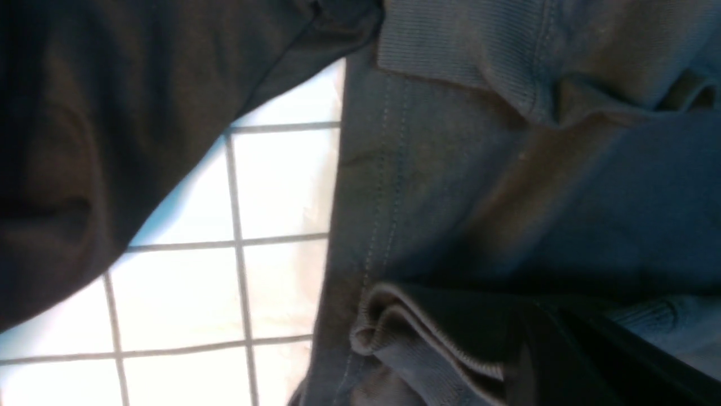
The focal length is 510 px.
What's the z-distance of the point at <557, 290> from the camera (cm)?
18.7 centimeters, roughly.
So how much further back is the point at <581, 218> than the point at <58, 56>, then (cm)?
Something like 3.7 centimeters.
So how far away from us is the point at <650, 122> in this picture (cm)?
Roughly 16.2 centimeters from the viewpoint.
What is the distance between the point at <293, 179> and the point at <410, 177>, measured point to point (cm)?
Roughly 3.9 centimeters.
